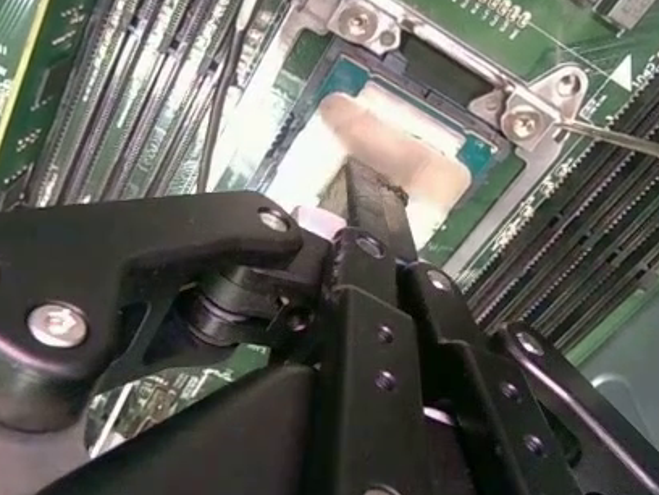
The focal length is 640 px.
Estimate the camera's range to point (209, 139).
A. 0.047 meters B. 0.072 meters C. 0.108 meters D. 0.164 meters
D. 0.164 meters
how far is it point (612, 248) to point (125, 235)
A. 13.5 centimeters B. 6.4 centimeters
A. 13.5 centimeters
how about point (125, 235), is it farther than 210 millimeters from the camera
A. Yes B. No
B. No
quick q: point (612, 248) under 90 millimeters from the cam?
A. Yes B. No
B. No
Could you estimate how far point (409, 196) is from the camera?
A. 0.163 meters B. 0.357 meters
A. 0.163 meters
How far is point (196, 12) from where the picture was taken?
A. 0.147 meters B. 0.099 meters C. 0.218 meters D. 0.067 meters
A. 0.147 meters
